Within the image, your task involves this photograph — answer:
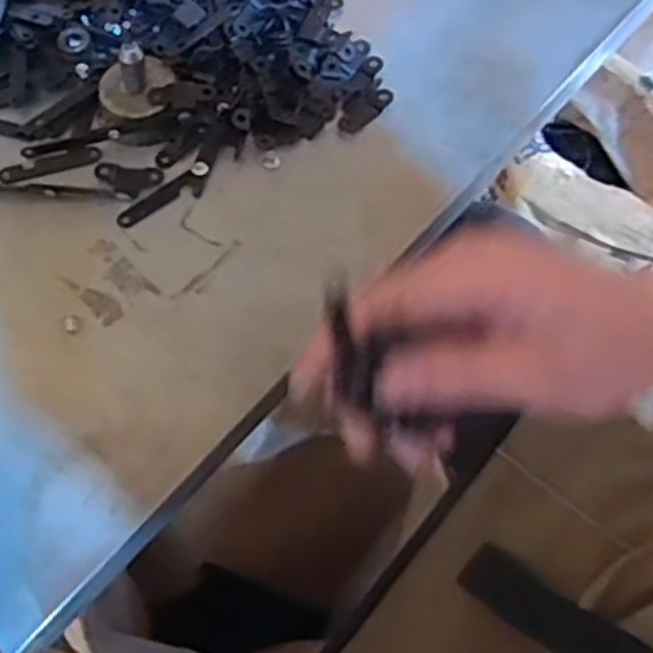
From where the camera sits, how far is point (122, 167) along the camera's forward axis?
1.275 ft

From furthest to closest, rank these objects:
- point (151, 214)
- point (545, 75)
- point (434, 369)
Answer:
point (545, 75) → point (151, 214) → point (434, 369)

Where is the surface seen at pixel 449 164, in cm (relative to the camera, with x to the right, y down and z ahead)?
(5.8, -8.0, 40.6)

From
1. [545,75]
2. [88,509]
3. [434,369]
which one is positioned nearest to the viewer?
[434,369]

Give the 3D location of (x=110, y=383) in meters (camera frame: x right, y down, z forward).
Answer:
(-0.094, 0.024, 0.347)

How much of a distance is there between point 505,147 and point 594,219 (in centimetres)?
67.6

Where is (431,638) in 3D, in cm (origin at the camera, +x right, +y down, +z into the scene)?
(5.8, 18.7, 56.0)

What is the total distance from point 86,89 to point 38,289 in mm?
117

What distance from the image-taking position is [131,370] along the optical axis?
1.150ft

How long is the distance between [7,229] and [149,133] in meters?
0.086

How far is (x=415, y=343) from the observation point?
284 mm

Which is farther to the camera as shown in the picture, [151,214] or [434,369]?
[151,214]

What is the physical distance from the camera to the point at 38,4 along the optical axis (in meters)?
0.411

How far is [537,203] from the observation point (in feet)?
3.517

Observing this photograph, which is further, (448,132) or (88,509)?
(448,132)

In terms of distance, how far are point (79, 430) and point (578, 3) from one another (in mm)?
349

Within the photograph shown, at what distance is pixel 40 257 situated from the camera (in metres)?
0.367

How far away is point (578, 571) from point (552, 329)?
1.031 feet

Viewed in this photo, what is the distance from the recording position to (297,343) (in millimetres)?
360

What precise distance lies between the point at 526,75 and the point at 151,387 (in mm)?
248

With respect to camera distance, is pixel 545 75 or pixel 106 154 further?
pixel 545 75

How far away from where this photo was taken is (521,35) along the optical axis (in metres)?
0.443

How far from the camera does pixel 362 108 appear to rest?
414 mm
